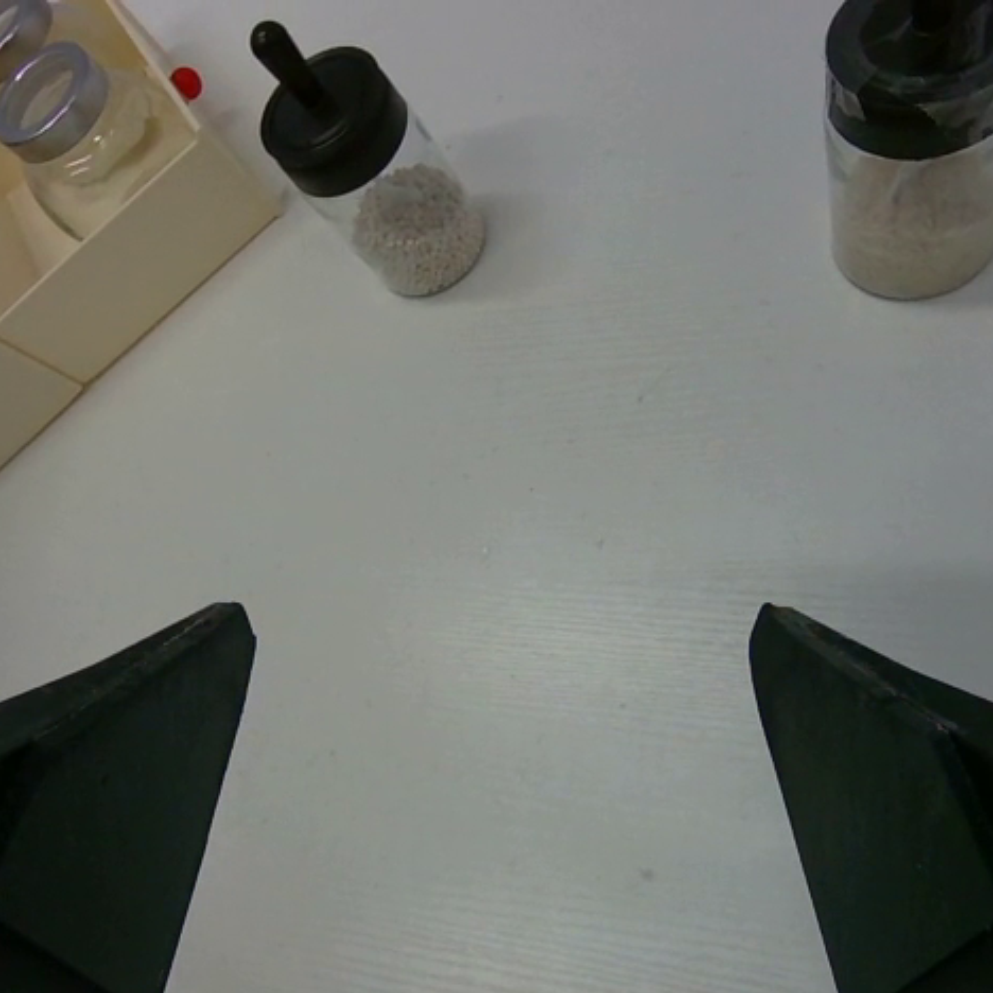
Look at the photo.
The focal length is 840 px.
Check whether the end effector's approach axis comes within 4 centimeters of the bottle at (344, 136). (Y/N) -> N
